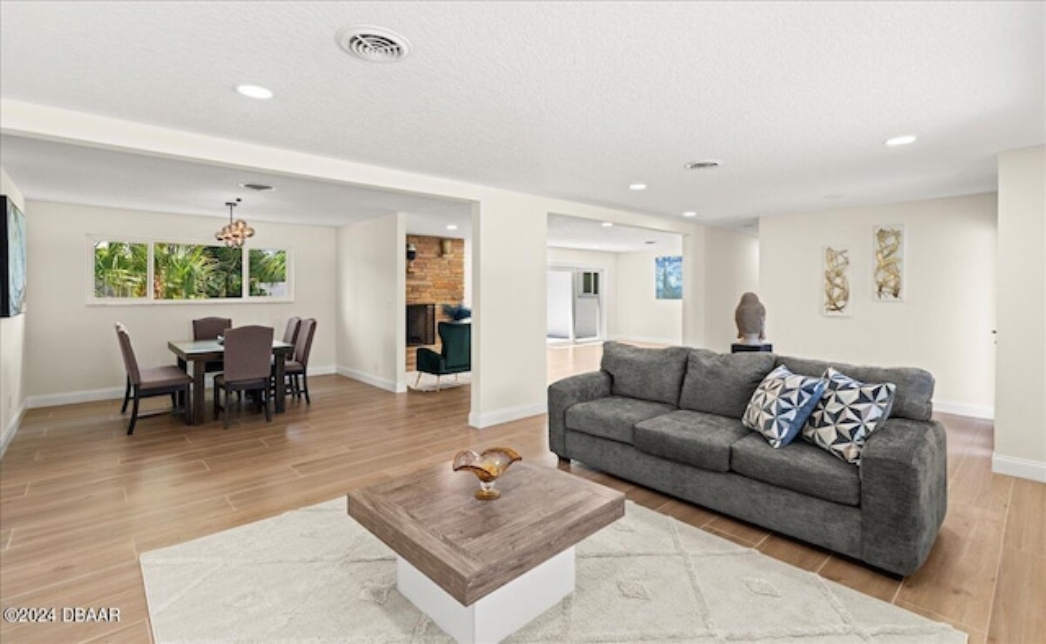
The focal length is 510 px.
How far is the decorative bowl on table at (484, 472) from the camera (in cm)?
219.7
